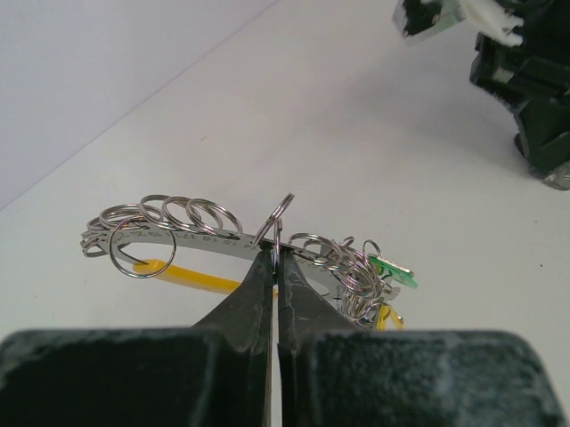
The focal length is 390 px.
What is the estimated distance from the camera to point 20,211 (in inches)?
21.56

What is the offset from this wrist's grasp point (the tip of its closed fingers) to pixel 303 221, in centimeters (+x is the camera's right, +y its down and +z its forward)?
(2.1, -1.1, 21.8)

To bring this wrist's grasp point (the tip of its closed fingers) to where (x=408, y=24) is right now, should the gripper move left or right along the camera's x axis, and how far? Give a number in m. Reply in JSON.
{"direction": "right", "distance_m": 0.079}

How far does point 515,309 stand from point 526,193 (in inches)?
3.87

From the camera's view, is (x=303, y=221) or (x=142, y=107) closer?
(x=303, y=221)

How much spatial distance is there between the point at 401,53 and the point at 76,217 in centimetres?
45.3

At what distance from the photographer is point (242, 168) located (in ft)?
1.435

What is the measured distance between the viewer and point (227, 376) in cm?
4.2

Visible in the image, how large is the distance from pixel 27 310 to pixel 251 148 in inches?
12.53

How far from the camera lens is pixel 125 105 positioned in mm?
581

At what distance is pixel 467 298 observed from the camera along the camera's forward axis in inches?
10.94

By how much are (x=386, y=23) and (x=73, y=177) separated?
0.477m

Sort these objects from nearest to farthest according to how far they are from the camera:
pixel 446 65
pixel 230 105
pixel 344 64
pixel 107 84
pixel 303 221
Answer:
1. pixel 303 221
2. pixel 446 65
3. pixel 344 64
4. pixel 230 105
5. pixel 107 84

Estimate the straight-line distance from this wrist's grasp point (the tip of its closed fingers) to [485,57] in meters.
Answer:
0.189

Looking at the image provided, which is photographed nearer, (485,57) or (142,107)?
(485,57)

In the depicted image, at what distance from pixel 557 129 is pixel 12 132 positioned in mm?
617

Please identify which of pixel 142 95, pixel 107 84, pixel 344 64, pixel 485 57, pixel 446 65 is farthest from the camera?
pixel 142 95

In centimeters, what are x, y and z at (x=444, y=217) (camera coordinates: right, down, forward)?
(13.2, 0.3, 31.8)

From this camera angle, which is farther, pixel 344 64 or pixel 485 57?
pixel 344 64

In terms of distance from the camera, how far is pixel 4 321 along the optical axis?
0.435m

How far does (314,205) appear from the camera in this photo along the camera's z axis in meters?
0.373

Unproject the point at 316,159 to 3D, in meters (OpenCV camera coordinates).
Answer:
(0.033, -0.056, 0.405)

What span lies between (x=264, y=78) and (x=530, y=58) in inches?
14.11

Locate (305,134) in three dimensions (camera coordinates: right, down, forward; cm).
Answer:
(2.2, -8.8, 43.2)

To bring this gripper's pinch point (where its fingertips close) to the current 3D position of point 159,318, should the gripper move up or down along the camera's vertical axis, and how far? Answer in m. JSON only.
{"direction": "down", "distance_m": 0.081}

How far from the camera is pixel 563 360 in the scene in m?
0.237

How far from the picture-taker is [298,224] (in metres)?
0.367
